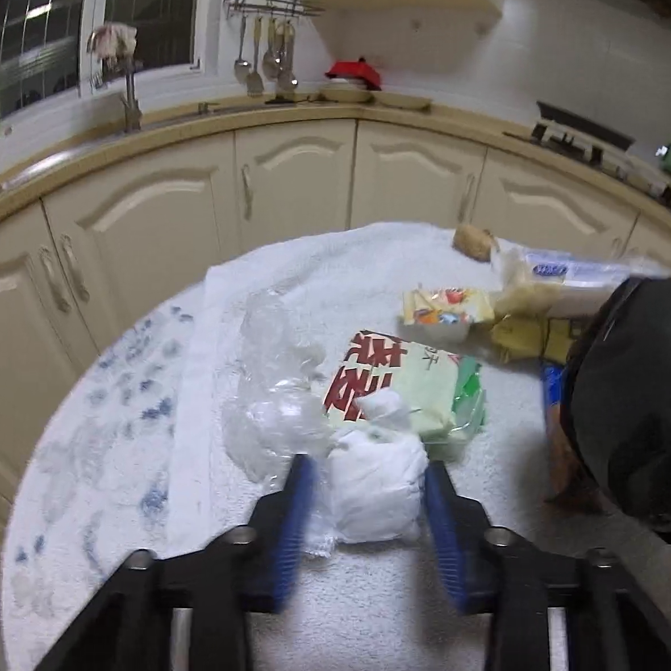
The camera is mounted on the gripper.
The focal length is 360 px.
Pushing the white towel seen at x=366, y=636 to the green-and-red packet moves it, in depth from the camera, farther
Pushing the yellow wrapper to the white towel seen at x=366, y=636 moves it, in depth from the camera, closer
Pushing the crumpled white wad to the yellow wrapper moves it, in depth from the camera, farther
